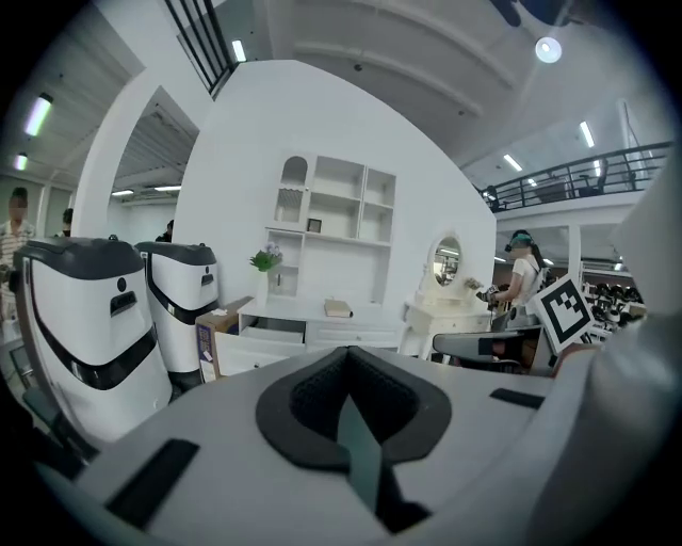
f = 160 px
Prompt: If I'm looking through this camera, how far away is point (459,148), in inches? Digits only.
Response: 86.5

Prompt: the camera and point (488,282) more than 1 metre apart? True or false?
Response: True

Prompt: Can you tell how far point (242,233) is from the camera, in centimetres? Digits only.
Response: 127.7

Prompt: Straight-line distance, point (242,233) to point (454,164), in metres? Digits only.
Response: 2.611

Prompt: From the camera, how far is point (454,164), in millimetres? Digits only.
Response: 1632

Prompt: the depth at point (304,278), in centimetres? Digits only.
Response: 141.1

